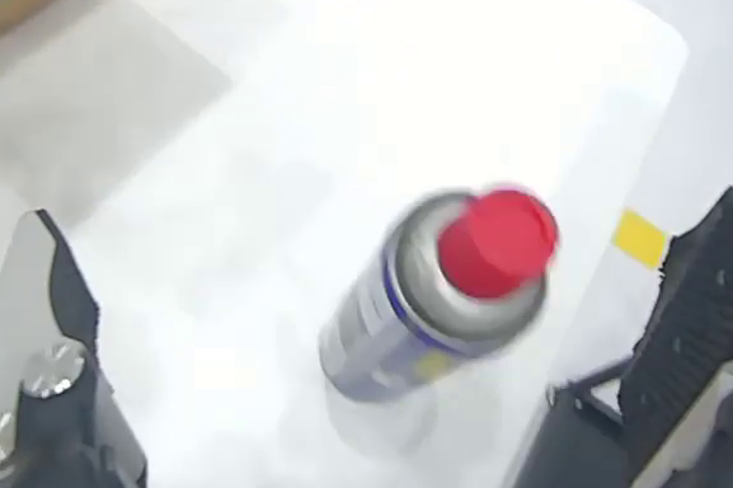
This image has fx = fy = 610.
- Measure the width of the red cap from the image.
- 0.040 m
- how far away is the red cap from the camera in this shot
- 0.196 m
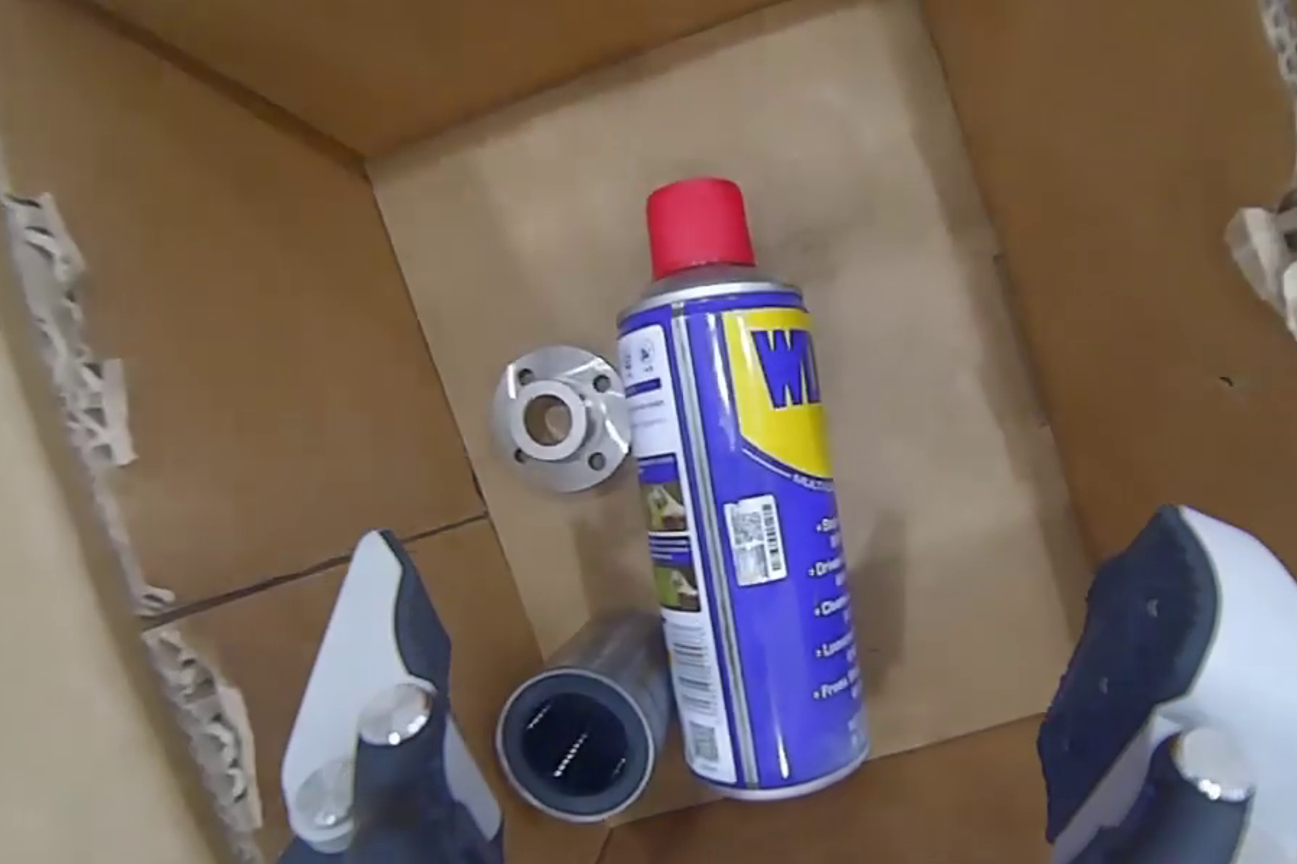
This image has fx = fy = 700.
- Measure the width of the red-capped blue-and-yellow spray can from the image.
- 0.059 m
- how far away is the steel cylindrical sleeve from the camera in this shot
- 0.225 m
